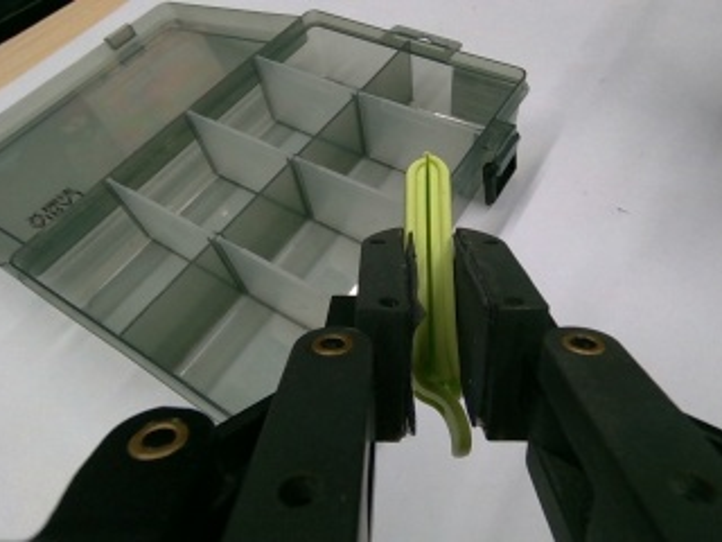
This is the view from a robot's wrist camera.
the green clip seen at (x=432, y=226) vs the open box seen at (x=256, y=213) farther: the open box
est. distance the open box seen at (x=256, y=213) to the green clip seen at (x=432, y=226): 0.122 m
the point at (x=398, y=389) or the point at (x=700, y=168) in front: the point at (x=398, y=389)
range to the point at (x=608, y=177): 0.237 m
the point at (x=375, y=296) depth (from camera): 0.082 m
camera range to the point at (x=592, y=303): 0.201 m
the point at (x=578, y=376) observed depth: 0.064 m
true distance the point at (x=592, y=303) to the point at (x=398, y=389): 0.151 m
